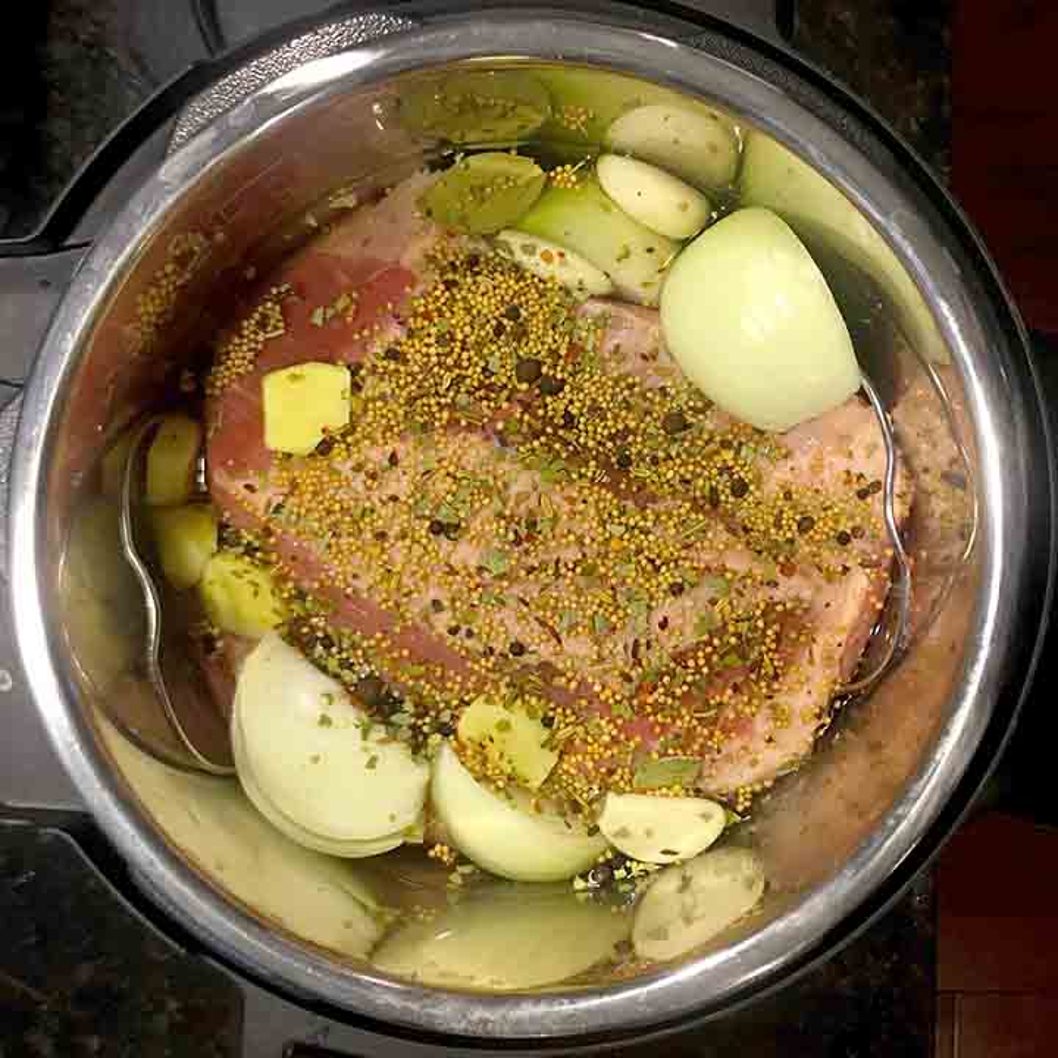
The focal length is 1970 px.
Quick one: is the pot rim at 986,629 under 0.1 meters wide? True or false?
false
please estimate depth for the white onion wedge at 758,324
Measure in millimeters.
492 millimeters or so.
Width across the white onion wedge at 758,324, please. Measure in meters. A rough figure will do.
Close to 0.05 meters.
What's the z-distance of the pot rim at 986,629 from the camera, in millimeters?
448 millimeters.
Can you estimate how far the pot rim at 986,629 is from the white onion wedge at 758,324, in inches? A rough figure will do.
approx 4 inches
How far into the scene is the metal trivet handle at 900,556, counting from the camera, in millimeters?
Maybe 517 millimeters.
